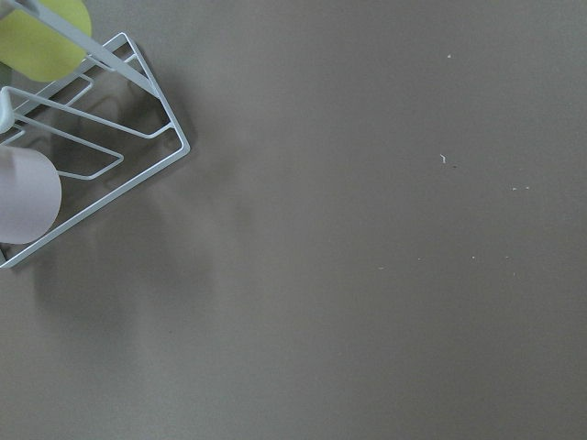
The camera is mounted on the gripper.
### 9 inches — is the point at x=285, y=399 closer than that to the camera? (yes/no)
no

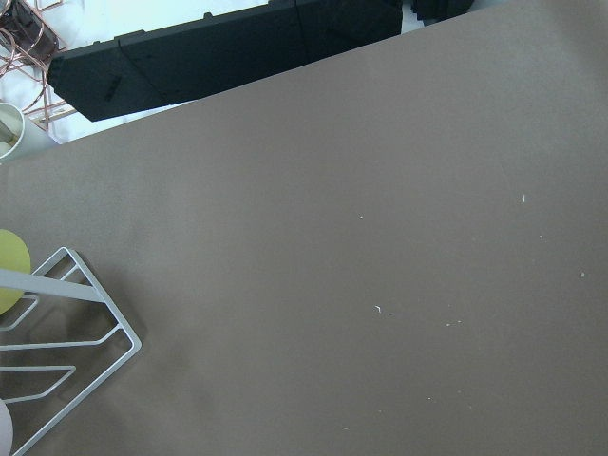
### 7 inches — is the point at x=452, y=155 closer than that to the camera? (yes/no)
no

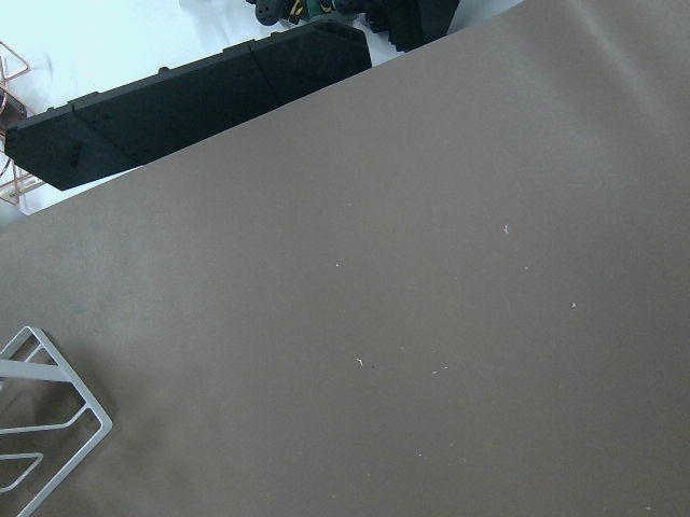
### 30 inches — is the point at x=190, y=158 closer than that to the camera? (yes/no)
yes

